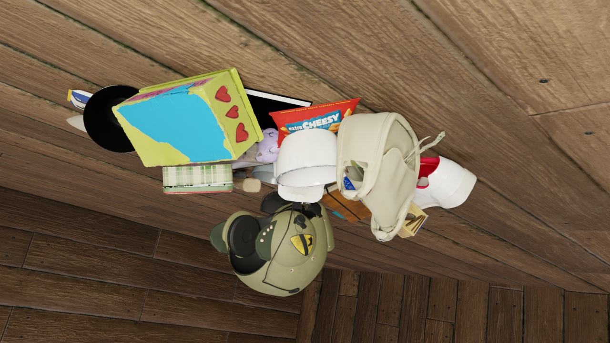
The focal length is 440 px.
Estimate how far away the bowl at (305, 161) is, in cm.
67.7
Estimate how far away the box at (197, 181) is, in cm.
79.4
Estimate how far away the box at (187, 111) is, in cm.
68.4
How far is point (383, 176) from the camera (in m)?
0.597
